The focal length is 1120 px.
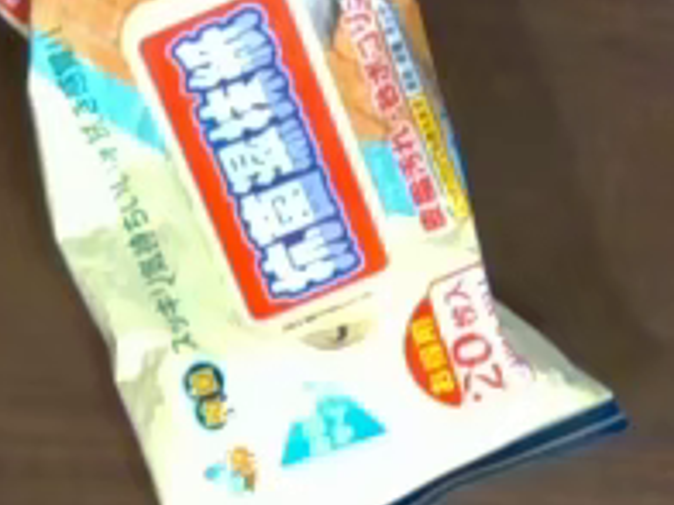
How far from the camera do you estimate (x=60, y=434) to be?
1.100 feet

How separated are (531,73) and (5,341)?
0.602 ft

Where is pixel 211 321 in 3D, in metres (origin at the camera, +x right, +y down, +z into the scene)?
(-0.035, 0.020, 0.317)

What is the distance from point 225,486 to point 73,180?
0.316ft

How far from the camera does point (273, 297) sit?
12.51 inches

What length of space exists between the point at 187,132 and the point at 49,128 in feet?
0.123

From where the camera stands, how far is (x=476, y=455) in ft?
1.048

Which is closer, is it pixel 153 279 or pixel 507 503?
pixel 153 279

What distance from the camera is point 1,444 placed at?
33.3 centimetres

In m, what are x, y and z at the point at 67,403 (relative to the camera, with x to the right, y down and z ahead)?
(-0.082, 0.046, 0.337)

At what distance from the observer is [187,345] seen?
31.6 centimetres

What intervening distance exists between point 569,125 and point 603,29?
0.033 meters

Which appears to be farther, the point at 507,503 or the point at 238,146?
the point at 507,503

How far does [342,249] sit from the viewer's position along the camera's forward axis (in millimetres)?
320

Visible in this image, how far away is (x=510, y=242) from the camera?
1.166 ft

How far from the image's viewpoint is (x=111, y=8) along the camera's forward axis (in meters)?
0.310

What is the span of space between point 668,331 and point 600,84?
0.082 metres

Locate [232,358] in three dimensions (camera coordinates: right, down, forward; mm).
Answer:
(-30, 31, 316)

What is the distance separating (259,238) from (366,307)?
0.036 metres

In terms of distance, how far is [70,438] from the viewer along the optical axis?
0.335 meters
